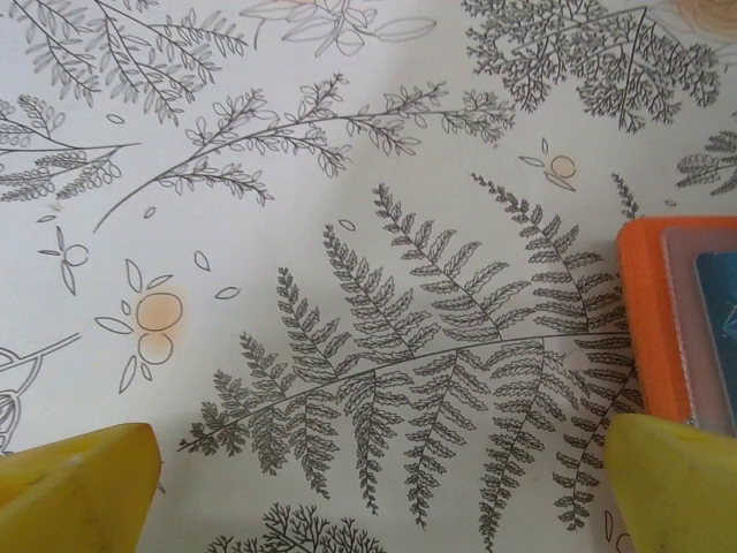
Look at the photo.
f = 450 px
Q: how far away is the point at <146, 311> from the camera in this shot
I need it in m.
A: 0.125 meters
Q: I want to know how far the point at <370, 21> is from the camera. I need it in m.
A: 0.147 meters
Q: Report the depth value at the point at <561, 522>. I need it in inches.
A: 4.5 inches
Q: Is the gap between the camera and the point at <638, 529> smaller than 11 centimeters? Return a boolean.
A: True
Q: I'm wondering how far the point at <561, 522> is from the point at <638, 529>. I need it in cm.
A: 3.4 centimeters
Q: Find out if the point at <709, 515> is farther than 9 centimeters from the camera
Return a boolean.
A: False
